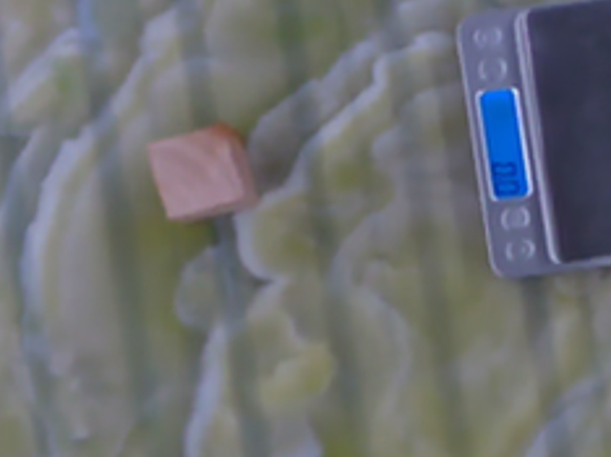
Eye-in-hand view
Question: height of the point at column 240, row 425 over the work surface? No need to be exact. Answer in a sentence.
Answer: Its height is 0.00 meters.

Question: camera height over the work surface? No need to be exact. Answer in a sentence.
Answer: The camera is at 0.48 meters.

